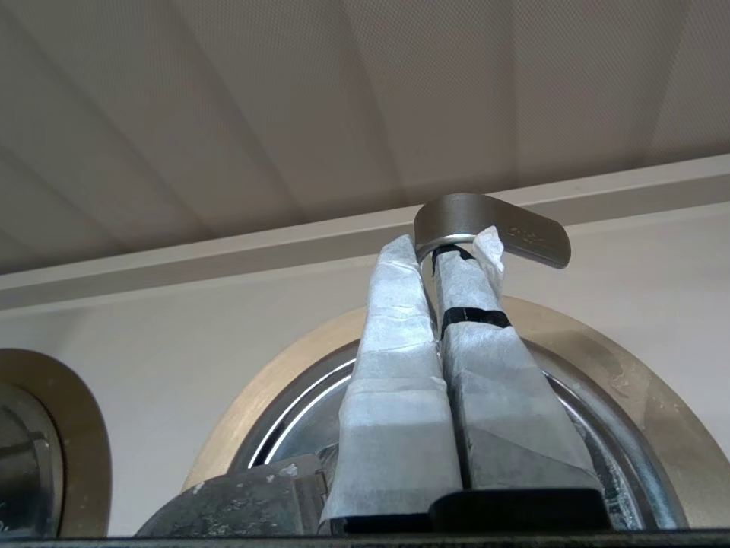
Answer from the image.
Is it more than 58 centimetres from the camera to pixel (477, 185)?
nope

